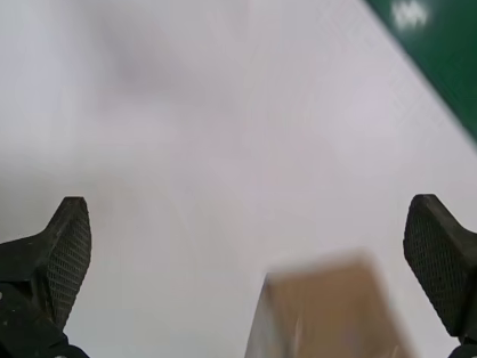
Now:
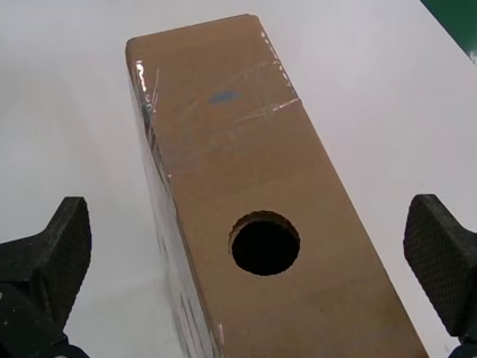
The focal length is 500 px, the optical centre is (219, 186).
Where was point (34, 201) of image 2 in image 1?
[111, 321]
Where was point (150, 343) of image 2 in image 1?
out of view
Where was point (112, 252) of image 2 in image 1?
out of view
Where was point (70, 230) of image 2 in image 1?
on the gripper
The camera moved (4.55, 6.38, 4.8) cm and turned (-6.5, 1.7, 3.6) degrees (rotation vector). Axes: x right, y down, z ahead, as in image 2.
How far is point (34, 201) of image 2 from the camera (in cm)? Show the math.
In image 1: (111, 321)
Lens distortion: small
Without the rotation = (111, 321) rotated by (6.5, -1.7, -3.6) degrees = (105, 269)
Shift in x = 105 - 34 = 71 px
Pixels from centre = 105 - 219 = -114 px
Depth = (focal length * move right - pixels from centre * move ahead) / shift = (500 * 4.55 - (-114) * 4.8) / 71 = (2275 - (-547.2)) / 71 = 2822.2 / 71 = 39.7 cm
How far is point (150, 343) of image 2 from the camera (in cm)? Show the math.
In image 1: out of view, so can't triangulate
Depth by eye: about 34.4 cm
